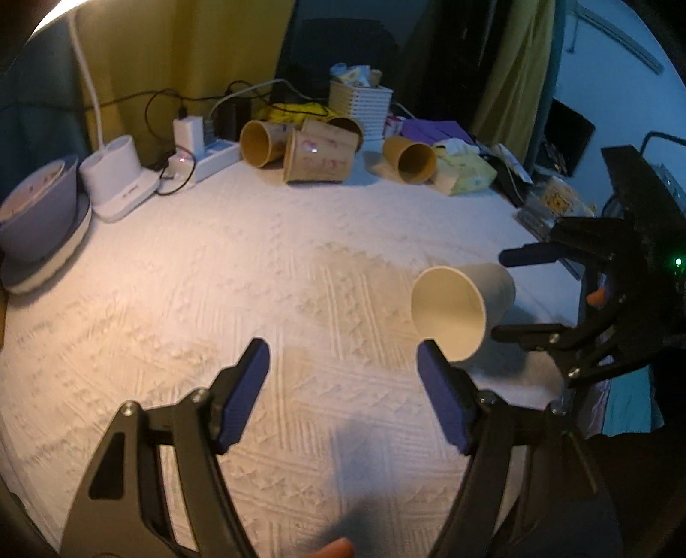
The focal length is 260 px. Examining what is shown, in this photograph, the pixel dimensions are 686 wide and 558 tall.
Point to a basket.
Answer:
[360, 103]

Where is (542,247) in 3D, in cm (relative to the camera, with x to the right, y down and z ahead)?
(16.6, -2.6, 16.9)

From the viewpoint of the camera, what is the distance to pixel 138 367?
0.143 m

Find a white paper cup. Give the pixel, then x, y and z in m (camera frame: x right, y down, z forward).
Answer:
[465,309], at (0.097, 0.024, 0.187)

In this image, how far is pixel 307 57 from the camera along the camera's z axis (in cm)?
46.0

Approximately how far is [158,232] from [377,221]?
0.254 metres

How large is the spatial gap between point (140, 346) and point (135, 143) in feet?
1.003

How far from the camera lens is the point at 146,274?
19.8cm

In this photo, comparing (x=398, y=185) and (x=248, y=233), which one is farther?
(x=398, y=185)

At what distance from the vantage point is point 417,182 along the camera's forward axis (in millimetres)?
386

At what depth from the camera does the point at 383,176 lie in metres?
0.388

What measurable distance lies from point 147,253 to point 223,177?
165mm

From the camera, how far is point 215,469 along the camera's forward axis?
47 mm

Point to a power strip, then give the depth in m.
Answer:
(215, 155), 0.316 m

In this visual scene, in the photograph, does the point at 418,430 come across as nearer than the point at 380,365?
Yes

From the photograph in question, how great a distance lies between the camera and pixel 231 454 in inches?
4.93

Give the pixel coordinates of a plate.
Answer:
(51, 270)

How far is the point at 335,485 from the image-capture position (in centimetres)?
12.5

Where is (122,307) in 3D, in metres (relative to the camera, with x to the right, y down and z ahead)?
(-0.190, 0.025, 0.169)

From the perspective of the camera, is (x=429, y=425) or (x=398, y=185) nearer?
(x=429, y=425)

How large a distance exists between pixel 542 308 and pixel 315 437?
29.9 centimetres
